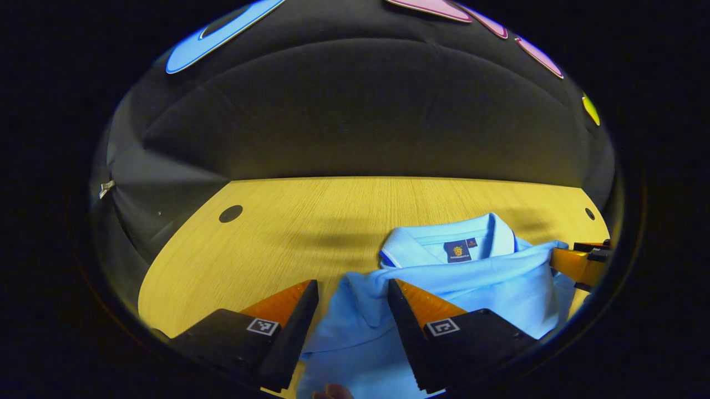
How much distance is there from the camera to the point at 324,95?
0.589 feet

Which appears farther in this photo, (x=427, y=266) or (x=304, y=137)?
(x=304, y=137)

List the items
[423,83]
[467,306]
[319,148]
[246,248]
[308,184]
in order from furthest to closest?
[308,184], [319,148], [246,248], [423,83], [467,306]

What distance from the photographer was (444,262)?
0.157 m

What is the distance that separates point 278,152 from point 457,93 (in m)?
0.289

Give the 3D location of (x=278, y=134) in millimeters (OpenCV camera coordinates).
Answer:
(-116, -119, 237)

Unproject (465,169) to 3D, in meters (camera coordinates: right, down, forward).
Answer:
(0.192, -0.065, 0.258)

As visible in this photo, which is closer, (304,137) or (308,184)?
(304,137)

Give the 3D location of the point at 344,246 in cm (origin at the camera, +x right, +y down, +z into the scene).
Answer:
(-1.0, 5.8, 20.1)

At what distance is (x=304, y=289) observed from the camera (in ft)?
0.401

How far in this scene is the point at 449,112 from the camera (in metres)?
0.177

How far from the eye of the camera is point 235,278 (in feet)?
0.541

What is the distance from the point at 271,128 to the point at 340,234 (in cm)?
20.3

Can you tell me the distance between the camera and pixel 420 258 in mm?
162

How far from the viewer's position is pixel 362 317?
126mm

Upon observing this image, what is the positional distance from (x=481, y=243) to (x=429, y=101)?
8.04 inches

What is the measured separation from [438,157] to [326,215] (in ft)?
0.649

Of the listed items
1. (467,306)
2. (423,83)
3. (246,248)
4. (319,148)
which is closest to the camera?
(467,306)

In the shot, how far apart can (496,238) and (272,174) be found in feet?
1.256

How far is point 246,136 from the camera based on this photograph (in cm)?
23.8

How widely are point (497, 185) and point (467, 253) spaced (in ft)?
0.678

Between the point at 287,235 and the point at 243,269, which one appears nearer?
the point at 243,269

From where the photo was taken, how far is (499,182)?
26.8 centimetres
